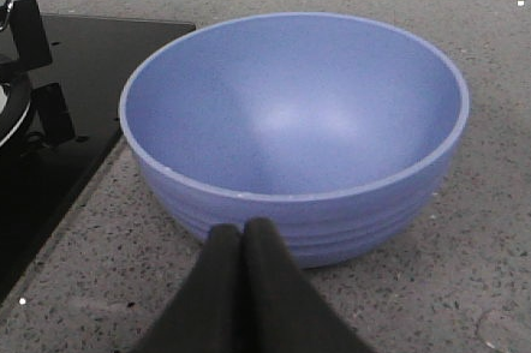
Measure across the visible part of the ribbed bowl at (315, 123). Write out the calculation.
Actual span ≈ 13.9 cm
Opposite edges: (126, 86), (444, 172)
Span in the image = √((444 - 126)² + (172 - 86)²) = 329 px
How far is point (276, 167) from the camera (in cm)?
31.2
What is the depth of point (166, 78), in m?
0.29
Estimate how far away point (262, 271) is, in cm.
9.1
